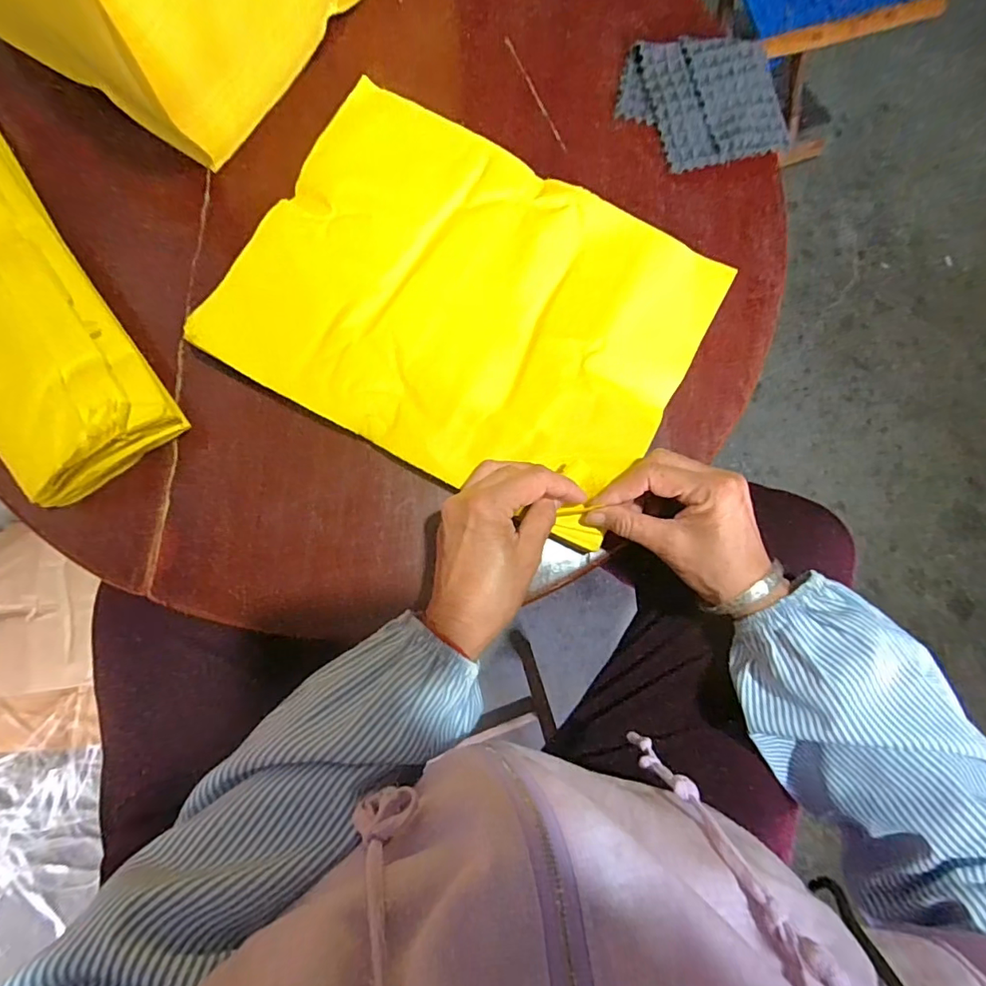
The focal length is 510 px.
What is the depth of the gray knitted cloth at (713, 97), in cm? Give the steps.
Endpoints: (615, 109), (782, 110)
Real size ≈ 15.1 cm
Apparent size = sqrt((782 - 615)^2 + (110 - 109)^2) = 167 px
Depth = focal length * real size / apparent size = 510 * 15.1 / 167 = 46.1 cm
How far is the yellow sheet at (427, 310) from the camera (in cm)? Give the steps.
Endpoints: (265, 215), (661, 425)
Real size ≈ 35.6 cm
Apparent size = sqrt((661 - 265)^2 + (425 - 215)^2) = 448 px
Depth = focal length * real size / apparent size = 510 * 35.6 / 448 = 40.5 cm
